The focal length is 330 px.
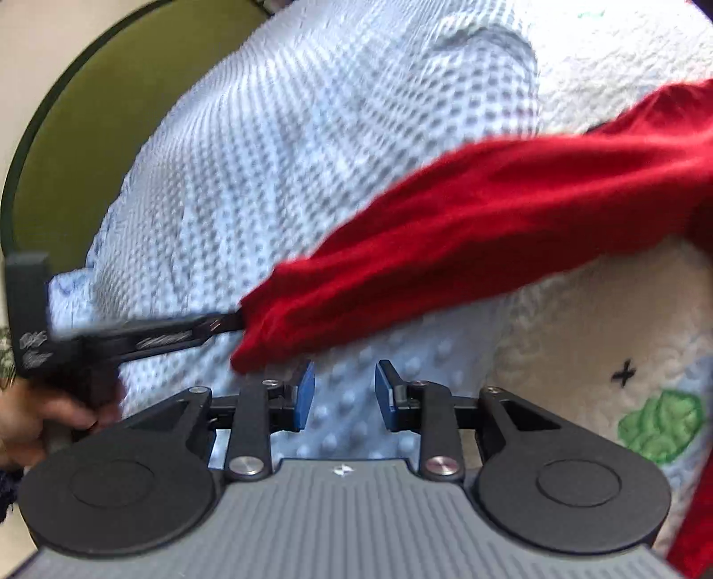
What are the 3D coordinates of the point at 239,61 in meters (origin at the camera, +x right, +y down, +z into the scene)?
(-0.287, -0.619, 0.699)

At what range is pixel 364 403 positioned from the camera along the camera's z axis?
19.6 centimetres

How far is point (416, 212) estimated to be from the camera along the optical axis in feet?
0.70

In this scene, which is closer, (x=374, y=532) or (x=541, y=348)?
(x=374, y=532)

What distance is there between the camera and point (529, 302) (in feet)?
0.72

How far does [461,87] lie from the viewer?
0.830ft

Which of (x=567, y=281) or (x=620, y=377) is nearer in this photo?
(x=620, y=377)

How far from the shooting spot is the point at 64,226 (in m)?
0.82

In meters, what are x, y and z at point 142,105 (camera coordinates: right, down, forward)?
(-0.747, -0.687, 0.906)

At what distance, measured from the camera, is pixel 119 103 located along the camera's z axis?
2.778 ft

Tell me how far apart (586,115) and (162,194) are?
2.023ft

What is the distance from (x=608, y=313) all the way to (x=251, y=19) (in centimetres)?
159.4

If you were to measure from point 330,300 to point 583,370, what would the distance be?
17.7 cm

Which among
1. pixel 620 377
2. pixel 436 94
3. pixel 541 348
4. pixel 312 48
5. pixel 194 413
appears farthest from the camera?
pixel 312 48

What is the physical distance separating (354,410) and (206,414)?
130mm

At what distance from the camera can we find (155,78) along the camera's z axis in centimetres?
90.0

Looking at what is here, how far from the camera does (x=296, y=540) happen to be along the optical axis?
39 millimetres

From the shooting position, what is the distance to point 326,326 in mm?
213

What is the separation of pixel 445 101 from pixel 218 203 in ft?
1.03

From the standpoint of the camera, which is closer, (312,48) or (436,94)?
(436,94)

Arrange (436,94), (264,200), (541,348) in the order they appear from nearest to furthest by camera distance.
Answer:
(541,348) < (436,94) < (264,200)

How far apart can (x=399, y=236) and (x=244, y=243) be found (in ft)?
0.73

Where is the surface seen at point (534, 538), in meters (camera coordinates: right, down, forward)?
(0.029, 0.038, 0.034)
